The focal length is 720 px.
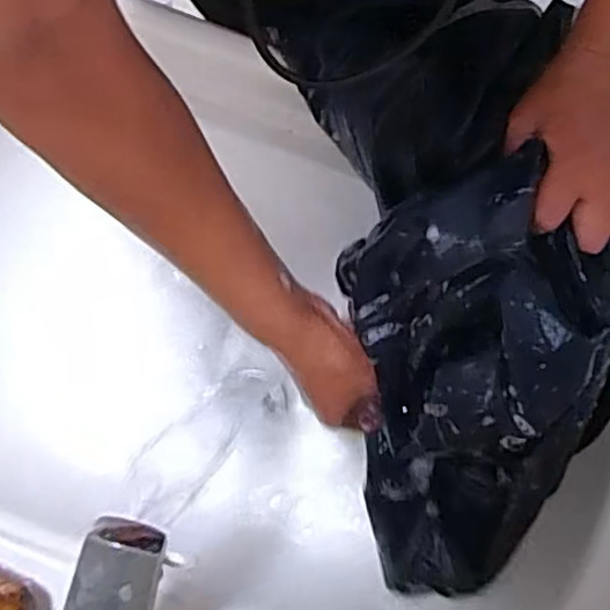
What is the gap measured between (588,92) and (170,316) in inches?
15.37

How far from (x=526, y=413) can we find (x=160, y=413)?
0.32 m

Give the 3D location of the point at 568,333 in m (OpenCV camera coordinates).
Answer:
(0.143, 0.015, 0.383)

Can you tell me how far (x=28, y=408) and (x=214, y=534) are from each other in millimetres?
174

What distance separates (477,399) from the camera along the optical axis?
1.384 ft

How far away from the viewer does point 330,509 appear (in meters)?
0.62

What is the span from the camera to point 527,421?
41.8cm

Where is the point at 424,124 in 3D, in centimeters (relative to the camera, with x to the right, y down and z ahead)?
(7.6, -11.5, 43.7)

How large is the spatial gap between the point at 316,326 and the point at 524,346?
143 mm

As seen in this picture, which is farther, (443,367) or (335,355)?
(335,355)

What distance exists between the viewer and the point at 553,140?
401mm

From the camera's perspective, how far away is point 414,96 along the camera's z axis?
0.44 m

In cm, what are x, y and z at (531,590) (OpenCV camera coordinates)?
(15.8, 19.1, 51.9)

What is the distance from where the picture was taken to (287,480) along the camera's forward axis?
633 millimetres

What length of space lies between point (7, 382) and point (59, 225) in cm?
12.7

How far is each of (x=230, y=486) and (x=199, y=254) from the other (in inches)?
10.88

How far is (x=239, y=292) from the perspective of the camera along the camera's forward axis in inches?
17.13

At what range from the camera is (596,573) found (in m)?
0.50

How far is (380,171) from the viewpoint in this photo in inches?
17.53
